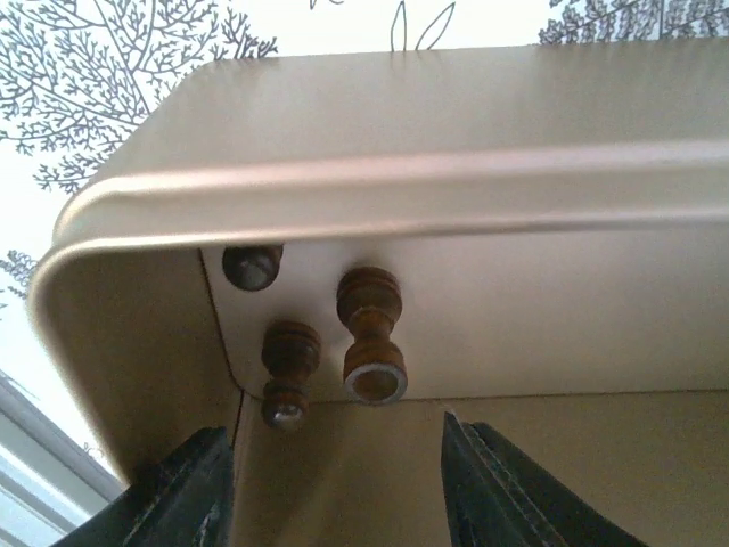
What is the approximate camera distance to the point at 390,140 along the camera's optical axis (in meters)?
0.06

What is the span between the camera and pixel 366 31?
9.3cm

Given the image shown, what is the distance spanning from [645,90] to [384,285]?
0.07 m

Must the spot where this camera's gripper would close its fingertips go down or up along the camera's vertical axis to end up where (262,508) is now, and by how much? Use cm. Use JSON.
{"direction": "down", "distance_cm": 2.8}

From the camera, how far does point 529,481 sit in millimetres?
68

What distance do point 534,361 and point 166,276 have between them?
0.10 m

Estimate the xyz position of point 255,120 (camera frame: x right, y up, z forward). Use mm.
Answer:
(-16, 22, 70)

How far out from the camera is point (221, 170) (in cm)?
5.8

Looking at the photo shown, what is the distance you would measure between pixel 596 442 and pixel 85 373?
134 millimetres

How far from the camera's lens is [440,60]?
0.295 feet

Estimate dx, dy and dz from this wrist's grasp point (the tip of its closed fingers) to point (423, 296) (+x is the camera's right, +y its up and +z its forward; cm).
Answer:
(1.8, 2.9, 3.3)

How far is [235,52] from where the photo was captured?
9.4 cm

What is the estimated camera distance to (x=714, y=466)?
135mm

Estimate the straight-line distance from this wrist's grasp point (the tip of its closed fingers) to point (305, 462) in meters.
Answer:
0.05

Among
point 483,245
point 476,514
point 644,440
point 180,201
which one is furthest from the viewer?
point 644,440

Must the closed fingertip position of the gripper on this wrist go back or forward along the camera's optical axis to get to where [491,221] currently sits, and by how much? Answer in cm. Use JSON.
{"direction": "back", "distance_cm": 3.9}

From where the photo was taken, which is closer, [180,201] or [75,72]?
[180,201]

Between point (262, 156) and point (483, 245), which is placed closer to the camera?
point (262, 156)

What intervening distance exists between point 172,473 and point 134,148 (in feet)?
0.15

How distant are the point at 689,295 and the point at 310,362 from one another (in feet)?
0.33

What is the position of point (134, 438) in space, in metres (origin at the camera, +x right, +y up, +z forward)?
(-0.036, -0.026, 0.075)

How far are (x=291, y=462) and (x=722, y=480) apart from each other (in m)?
0.12

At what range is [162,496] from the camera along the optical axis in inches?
2.53

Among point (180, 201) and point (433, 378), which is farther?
point (433, 378)

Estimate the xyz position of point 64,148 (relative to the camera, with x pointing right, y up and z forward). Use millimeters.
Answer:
(-66, 27, 103)

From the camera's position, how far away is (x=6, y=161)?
104 mm

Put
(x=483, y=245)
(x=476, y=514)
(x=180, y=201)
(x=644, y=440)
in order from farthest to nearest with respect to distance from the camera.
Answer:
(x=644, y=440) > (x=483, y=245) > (x=476, y=514) > (x=180, y=201)
